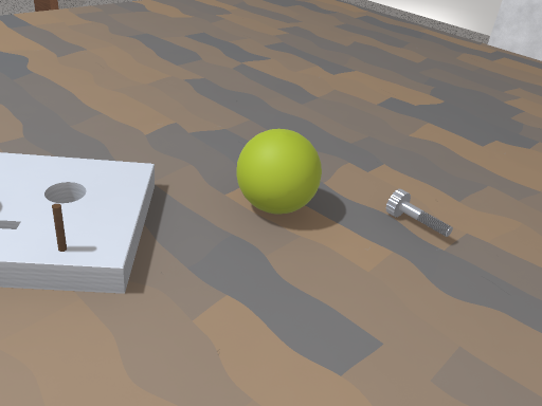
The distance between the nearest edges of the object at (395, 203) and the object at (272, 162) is 5 cm.
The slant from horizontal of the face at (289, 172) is 61 degrees.
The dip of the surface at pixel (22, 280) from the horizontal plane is 90 degrees.
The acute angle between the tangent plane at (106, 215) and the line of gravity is 90 degrees.
